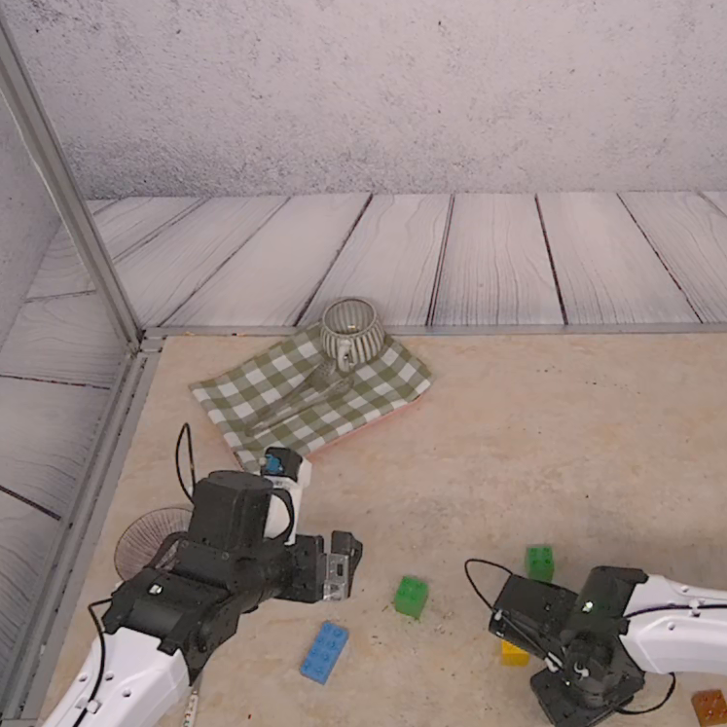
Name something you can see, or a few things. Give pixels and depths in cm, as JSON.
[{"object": "orange lego brick", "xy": [709, 707], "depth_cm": 82.7}, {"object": "green lego brick loose", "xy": [410, 594], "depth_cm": 90.0}, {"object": "striped ceramic cup", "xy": [352, 335], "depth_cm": 113.1}]
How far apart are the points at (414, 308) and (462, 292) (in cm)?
8.8
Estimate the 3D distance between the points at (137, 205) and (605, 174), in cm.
68.8
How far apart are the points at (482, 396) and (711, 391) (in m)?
0.364
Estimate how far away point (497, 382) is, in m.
1.175
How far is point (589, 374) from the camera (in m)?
1.180
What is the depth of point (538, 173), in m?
1.062
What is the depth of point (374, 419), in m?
1.099
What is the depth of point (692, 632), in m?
0.548
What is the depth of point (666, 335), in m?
1.239
